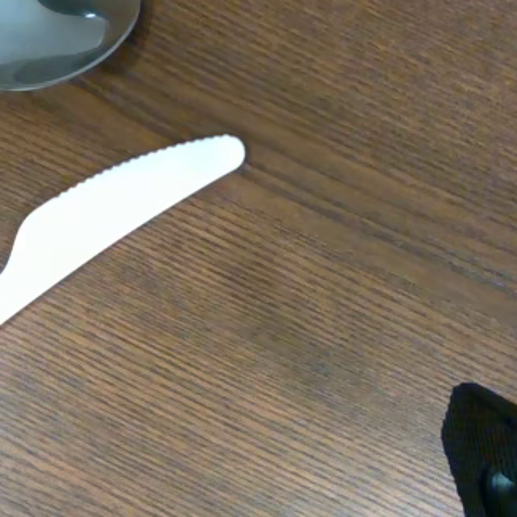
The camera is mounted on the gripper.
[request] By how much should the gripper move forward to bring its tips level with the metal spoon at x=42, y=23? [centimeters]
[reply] Around 9.0 cm forward.
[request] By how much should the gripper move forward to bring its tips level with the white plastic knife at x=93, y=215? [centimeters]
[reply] Around 7.5 cm forward.
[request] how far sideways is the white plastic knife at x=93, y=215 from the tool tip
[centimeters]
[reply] It's 3.4 cm left.
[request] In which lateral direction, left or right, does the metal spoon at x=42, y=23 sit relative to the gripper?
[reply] Easy: left.
